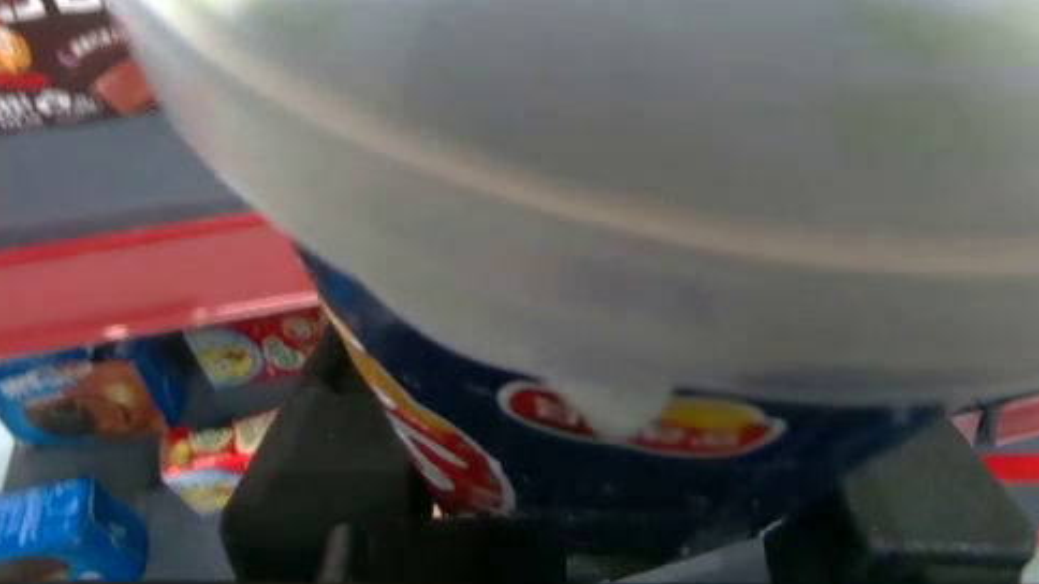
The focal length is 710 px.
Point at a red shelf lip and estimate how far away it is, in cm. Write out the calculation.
Position in the image: (159, 278)
Opposite edges: (60, 241), (77, 343)
Span in pixels = √((77 - 60)² + (343 - 241)²) = 103 px
True span ≈ 3.9 cm
Depth = focal length · true span / span in pixels = 710 · 3.9 / 103 = 26.9 cm
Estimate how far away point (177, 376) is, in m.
0.594
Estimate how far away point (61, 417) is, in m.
0.577
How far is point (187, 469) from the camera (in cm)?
52.5
